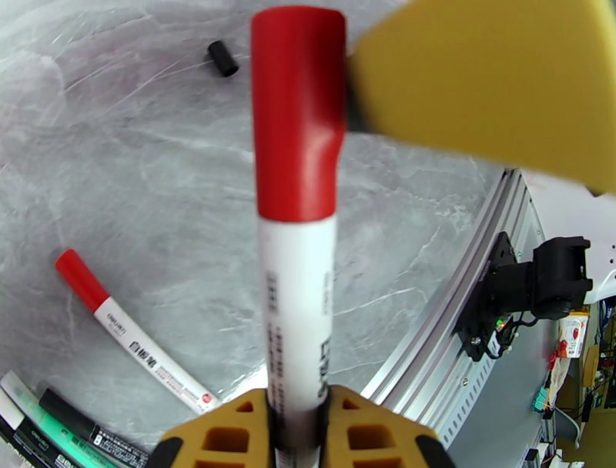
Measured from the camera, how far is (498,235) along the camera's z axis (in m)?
0.414

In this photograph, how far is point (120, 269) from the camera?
174 millimetres

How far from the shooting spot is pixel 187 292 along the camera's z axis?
19.4 centimetres

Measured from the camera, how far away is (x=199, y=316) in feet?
0.642

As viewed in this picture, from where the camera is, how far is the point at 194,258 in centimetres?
20.0

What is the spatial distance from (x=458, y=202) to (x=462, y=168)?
60 millimetres

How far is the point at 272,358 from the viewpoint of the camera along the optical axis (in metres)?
0.069

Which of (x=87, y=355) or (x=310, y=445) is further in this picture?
(x=87, y=355)

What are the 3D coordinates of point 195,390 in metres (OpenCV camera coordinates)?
(-0.063, 0.088, 0.171)

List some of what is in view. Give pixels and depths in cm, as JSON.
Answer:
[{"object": "pen barrel", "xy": [299, 308], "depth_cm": 6.2}]

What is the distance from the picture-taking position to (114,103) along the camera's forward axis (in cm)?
18.3

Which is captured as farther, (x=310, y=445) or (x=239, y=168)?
(x=239, y=168)

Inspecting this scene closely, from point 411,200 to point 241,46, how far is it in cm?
22.3

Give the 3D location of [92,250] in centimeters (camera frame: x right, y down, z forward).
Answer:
(-12.8, 0.4, 16.6)

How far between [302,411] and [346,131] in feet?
0.212

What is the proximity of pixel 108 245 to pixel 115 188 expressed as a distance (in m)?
0.037

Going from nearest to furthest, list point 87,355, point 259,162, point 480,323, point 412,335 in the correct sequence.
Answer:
point 259,162 → point 87,355 → point 412,335 → point 480,323

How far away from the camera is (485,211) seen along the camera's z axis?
0.407 m
